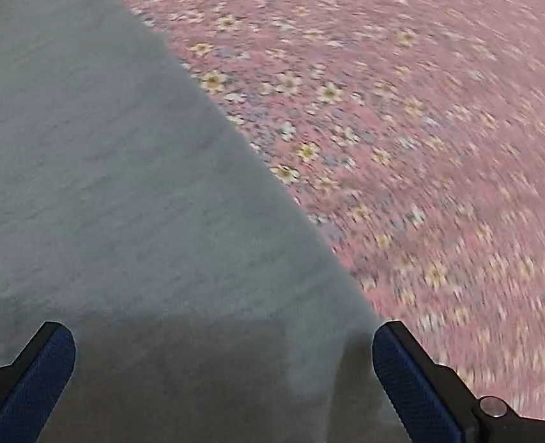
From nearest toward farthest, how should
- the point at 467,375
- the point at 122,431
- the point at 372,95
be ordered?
the point at 122,431 < the point at 467,375 < the point at 372,95

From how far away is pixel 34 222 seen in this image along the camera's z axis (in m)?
0.14

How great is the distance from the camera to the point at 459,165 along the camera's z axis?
7.27 inches

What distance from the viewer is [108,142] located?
155mm

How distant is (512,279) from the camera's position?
171 mm

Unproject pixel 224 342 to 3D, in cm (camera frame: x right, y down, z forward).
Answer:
(-1.7, 4.4, 13.8)

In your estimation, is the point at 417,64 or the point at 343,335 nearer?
the point at 343,335

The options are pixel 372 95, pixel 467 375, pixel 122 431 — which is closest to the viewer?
pixel 122 431

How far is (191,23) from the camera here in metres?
0.18

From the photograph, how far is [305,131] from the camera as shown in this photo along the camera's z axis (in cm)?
17.4

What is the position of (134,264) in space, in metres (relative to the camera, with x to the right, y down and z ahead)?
(-0.052, 0.016, 0.141)

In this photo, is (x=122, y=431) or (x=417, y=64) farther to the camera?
(x=417, y=64)

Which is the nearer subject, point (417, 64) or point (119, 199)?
point (119, 199)

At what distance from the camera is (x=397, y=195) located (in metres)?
0.17

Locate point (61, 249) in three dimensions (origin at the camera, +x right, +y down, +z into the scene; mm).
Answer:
(-81, 11, 136)

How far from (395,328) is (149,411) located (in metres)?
0.09

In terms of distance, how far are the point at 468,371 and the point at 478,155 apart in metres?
0.11

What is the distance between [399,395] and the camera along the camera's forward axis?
0.345ft

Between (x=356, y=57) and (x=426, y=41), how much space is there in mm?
58

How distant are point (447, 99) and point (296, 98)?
9.0 centimetres

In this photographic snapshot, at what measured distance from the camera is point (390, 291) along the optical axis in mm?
157

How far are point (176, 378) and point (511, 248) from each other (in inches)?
6.64

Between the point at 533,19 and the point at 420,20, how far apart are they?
15.2cm
